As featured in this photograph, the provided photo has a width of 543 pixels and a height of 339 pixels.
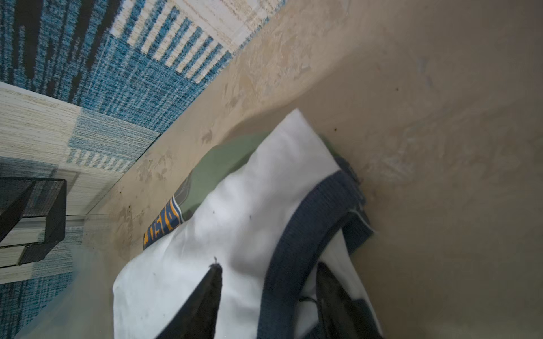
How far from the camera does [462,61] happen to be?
104 millimetres

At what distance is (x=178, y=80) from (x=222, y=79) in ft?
0.232

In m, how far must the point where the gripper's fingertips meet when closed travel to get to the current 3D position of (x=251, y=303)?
0.022

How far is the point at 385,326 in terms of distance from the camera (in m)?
0.105

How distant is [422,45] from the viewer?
11.6 cm

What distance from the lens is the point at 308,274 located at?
0.294 feet

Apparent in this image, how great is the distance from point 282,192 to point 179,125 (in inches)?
10.28

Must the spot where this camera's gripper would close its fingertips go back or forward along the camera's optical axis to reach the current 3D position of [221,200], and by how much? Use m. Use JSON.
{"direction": "forward", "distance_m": 0.033}

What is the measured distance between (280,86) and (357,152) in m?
0.097

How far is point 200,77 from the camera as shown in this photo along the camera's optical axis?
10.57 inches

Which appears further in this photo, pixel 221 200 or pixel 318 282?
pixel 221 200

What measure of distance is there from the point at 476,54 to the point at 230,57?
0.226 metres

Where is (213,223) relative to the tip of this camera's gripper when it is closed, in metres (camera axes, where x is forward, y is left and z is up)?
(0.033, 0.037, 0.016)

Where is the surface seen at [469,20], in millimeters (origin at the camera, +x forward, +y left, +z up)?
(105, -111, 76)

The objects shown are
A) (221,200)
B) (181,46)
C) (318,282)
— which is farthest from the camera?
(181,46)

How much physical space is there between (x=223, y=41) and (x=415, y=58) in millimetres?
198

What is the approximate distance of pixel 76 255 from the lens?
671 millimetres

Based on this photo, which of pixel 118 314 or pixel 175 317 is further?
pixel 118 314

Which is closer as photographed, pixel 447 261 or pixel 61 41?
pixel 447 261

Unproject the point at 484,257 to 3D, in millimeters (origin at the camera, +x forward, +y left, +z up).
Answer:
(88, -100, -39)

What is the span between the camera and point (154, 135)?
365 mm

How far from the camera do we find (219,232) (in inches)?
4.85

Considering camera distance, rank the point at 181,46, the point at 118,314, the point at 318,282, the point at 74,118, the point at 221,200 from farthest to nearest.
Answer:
the point at 74,118 > the point at 181,46 > the point at 118,314 > the point at 221,200 > the point at 318,282

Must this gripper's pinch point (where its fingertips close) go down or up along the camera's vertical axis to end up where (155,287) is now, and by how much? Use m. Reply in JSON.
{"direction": "down", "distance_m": 0.047}

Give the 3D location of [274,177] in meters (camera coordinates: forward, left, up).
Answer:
(0.108, -0.003, -0.005)

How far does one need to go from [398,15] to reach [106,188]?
0.684 metres

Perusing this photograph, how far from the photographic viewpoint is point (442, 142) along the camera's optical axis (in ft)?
0.340
